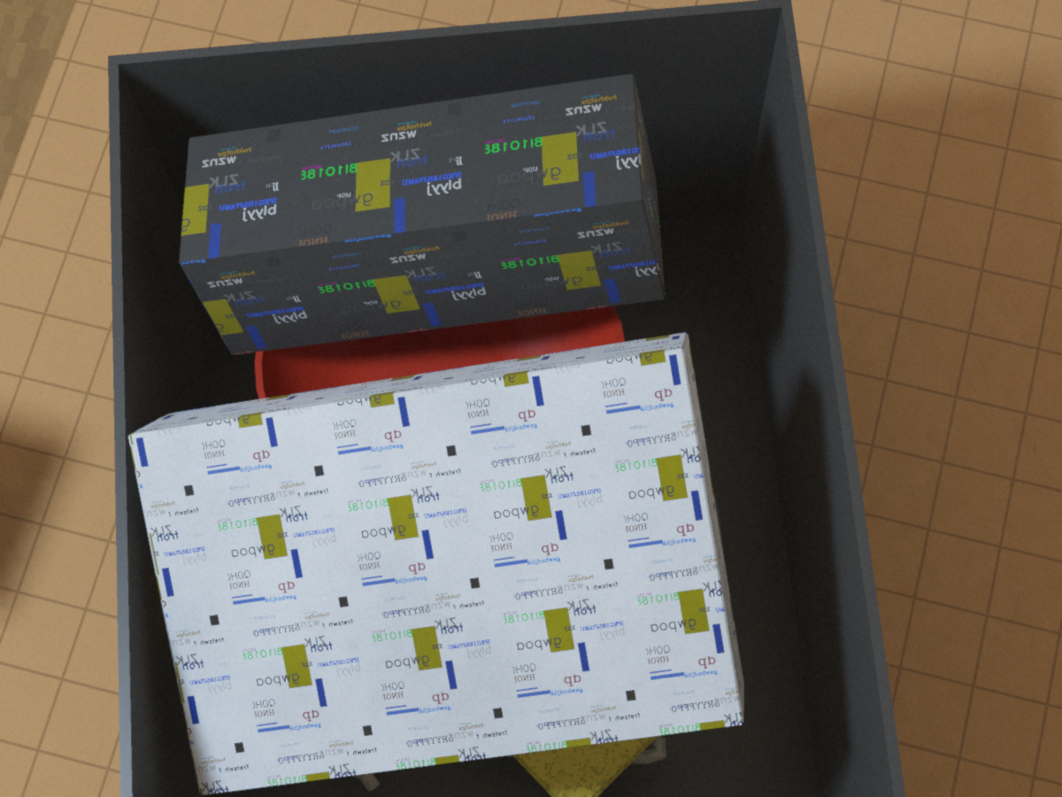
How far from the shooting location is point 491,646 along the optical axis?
79.9 cm

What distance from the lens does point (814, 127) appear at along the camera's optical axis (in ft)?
3.608

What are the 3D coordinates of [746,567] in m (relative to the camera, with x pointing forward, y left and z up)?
(1.015, -0.110, -0.086)

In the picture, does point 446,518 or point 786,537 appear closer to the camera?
point 446,518

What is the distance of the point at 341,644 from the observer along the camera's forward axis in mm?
806

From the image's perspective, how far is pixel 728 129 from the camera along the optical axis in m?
0.983

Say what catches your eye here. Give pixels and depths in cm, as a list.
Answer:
- box (442, 567): 79.7 cm

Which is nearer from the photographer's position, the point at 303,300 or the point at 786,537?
the point at 303,300

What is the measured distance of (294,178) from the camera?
84.8cm

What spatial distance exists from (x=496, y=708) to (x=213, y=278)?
8.56 inches

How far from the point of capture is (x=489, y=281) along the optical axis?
0.853 meters

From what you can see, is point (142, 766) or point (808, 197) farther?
point (808, 197)

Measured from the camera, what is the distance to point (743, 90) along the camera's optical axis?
37.20 inches

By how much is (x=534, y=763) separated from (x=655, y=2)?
1.503 ft

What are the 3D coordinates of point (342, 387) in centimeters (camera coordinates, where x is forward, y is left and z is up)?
(84.1, 7.9, 0.5)

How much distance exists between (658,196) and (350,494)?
0.324 metres

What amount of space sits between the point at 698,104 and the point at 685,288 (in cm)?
13.8

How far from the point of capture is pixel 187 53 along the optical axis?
2.862 feet
